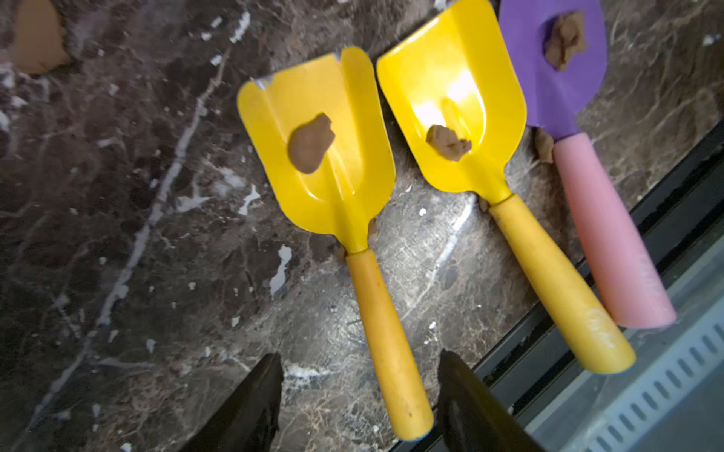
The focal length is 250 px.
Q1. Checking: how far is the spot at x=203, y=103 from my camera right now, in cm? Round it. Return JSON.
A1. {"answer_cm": 15}

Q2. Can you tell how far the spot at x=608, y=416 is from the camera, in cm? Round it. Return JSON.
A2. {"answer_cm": 18}

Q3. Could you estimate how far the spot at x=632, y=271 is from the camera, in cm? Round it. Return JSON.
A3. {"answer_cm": 13}

